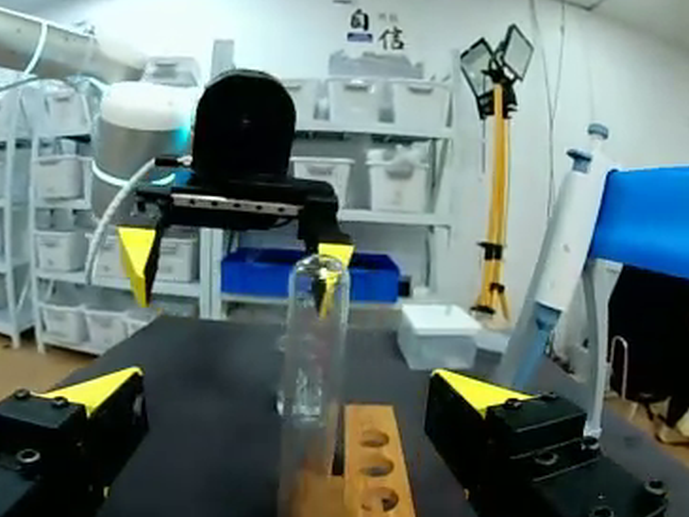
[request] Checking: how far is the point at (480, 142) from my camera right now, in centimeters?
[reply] Its depth is about 233 cm.
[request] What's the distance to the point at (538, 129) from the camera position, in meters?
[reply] I'd say 2.32 m.
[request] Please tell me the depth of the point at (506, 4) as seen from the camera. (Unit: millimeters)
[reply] It's 2232 mm away.
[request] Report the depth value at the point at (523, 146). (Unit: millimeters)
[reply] About 2330 mm.
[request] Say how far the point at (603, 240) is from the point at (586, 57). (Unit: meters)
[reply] Looks like 3.02 m.
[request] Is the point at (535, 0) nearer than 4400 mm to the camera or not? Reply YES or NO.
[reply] YES
